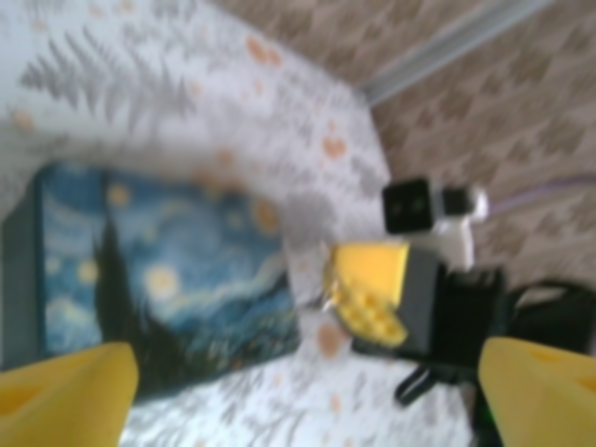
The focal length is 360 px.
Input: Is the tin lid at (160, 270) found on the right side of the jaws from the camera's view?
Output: No
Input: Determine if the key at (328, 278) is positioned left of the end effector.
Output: No
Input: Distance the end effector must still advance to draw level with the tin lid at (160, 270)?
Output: Depth-wise, along the approach, the tin lid at (160, 270) lies in front of the fingers by 10.8 centimeters.
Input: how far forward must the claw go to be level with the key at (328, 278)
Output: Along the gripper's pointing direction, the key at (328, 278) lies ahead of the fingertips by 9.1 centimeters.
